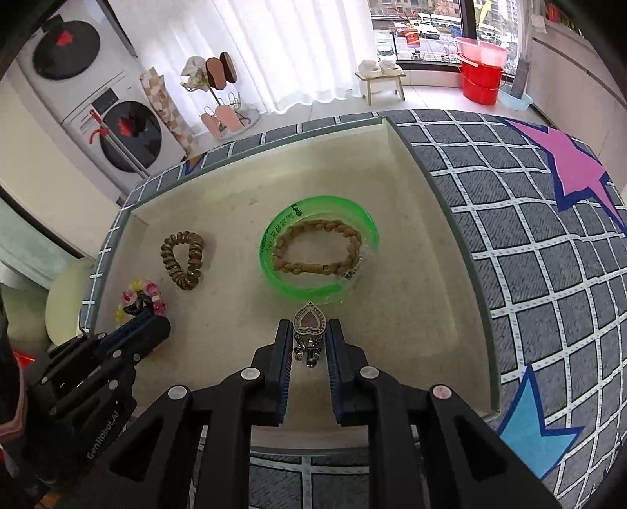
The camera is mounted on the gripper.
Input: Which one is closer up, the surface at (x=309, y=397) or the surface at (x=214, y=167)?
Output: the surface at (x=309, y=397)
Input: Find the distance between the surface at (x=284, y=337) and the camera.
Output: ~0.099m
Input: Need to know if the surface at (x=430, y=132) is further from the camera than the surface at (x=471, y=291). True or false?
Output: true
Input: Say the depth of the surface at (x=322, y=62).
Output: ~1.107m
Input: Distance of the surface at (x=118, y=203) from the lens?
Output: ~1.016m
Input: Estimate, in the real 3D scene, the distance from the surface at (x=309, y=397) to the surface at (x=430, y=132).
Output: ~0.245m
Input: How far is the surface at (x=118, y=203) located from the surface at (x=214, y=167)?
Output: ~1.300m
